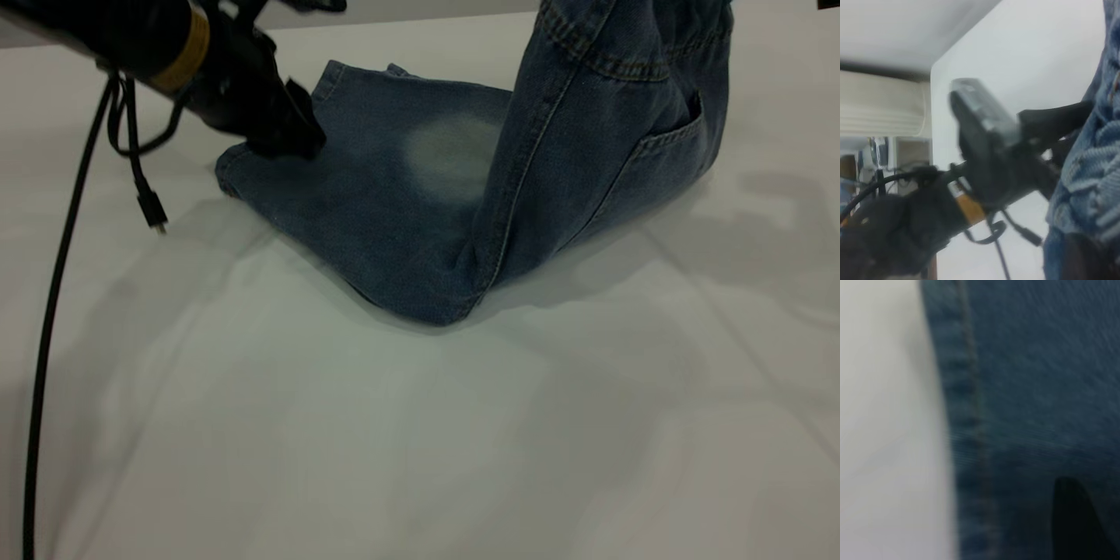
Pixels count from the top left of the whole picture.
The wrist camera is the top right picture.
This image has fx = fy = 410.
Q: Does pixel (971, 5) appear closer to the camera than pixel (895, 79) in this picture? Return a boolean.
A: True
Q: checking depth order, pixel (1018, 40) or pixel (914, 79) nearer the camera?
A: pixel (1018, 40)
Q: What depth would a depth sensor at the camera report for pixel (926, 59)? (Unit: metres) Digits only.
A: 0.980
